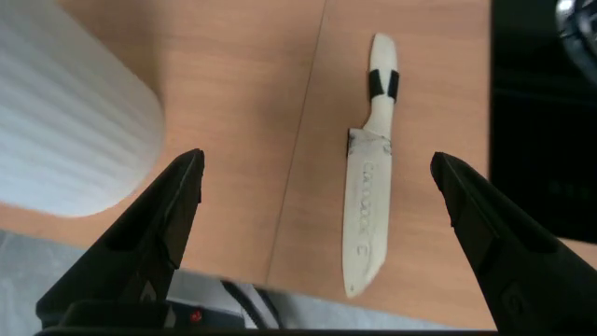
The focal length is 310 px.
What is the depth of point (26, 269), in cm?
110.5
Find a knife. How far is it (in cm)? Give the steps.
Pixel: (369, 145)
Edges: (360, 292), (378, 33)
Size in the image = √((378 - 360)² + (292 - 33)²) = 260 px
True size ≈ 25.9 cm
Distance = focal length · true size / size in the image = 310 · 25.9 / 260 = 30.9 cm
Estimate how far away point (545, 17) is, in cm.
33.1
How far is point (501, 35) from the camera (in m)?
0.329
